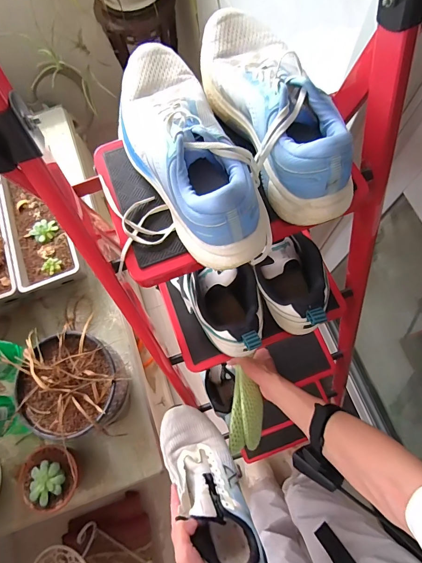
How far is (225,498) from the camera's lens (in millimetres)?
490

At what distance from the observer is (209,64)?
39.1 centimetres

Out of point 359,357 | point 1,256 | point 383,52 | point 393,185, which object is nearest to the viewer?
point 383,52

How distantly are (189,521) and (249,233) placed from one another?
406 millimetres

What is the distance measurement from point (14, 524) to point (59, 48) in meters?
1.44

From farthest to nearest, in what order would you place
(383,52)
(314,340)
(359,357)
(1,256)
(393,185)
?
(359,357), (1,256), (314,340), (393,185), (383,52)

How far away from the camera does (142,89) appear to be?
14.64 inches

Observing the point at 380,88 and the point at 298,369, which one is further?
the point at 298,369

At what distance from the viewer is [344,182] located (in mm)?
318

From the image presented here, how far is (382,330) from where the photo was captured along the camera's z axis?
3.792ft

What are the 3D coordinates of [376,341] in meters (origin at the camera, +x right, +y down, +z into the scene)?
(0.591, 0.214, 1.185)

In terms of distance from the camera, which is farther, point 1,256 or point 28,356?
point 1,256

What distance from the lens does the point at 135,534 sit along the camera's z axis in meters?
1.17

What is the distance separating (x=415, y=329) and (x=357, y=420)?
75.5 centimetres

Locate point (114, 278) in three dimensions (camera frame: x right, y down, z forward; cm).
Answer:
(-11.3, -0.4, 38.4)

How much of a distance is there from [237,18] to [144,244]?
28.8 centimetres

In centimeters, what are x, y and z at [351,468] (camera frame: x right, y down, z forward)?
(17.6, 23.4, 41.9)

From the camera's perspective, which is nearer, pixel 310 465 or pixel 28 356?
pixel 310 465

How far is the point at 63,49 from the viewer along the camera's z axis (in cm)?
110.0

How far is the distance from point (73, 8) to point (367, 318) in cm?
142.7

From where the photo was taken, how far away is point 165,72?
0.38m

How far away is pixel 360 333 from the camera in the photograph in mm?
1221

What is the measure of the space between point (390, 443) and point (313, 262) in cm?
24.7
